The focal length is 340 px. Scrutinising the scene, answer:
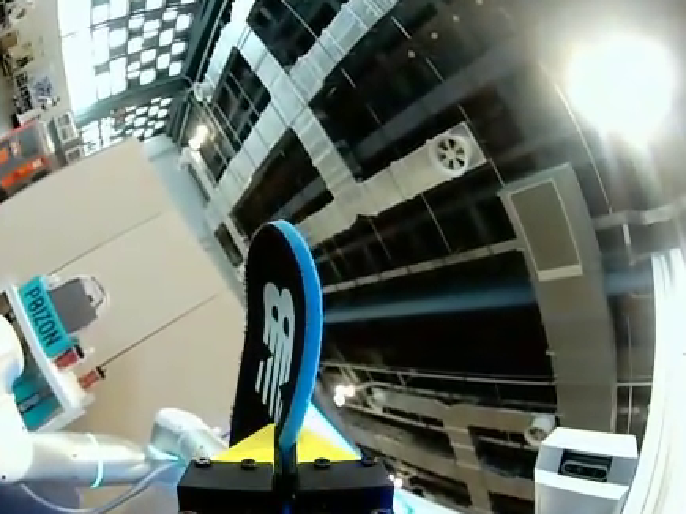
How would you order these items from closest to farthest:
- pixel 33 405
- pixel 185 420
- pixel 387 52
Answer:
pixel 185 420
pixel 33 405
pixel 387 52

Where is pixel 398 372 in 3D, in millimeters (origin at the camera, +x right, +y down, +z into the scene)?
(1252, 2465, 6873)

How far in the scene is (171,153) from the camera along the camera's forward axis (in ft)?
27.050

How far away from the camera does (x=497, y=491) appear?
219.52 inches

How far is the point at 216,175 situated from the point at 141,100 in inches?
116.45

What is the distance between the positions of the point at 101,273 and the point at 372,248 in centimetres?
506.5

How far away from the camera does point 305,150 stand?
6267 mm

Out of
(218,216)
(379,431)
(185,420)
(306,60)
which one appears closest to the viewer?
(185,420)

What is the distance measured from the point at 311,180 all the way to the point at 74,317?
223.30 inches

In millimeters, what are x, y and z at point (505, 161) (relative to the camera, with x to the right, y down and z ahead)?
(2295, -1367, 4154)

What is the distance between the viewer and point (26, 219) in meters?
1.584

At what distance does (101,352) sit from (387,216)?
5.021 meters

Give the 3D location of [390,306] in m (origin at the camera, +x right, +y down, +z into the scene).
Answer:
(0.947, 0.963, 6.520)

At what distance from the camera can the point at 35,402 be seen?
98.4 centimetres

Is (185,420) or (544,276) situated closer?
(185,420)

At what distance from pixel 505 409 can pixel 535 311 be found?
208.3cm

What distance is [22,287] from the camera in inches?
41.83

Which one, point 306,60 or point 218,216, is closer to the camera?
point 306,60

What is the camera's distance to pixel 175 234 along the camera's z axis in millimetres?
2119

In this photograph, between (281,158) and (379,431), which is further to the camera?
(379,431)

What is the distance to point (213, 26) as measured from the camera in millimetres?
5713

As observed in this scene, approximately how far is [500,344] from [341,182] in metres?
3.938

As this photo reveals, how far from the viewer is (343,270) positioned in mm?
7132
